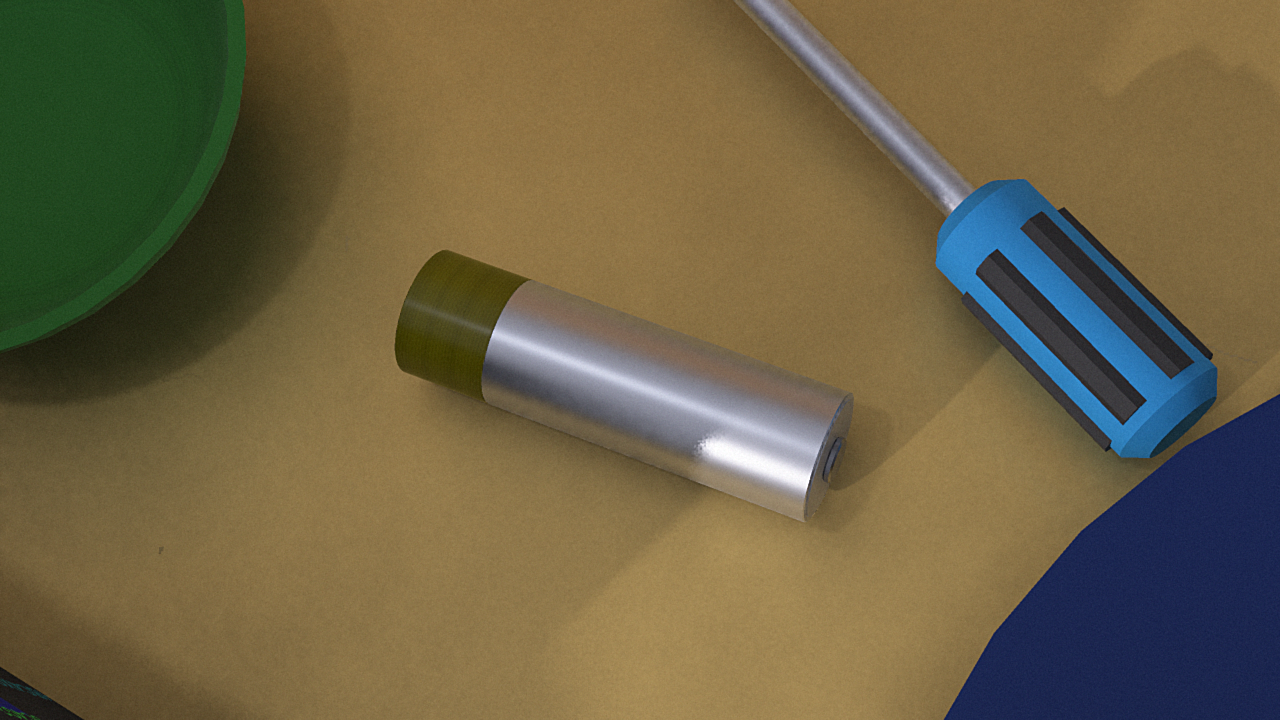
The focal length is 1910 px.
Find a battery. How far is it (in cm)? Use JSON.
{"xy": [625, 383], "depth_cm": 28.8}
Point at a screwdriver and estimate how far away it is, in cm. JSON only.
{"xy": [1031, 273], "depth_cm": 28.4}
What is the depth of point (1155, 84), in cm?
31.2
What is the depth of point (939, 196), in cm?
29.8
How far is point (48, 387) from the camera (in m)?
0.326
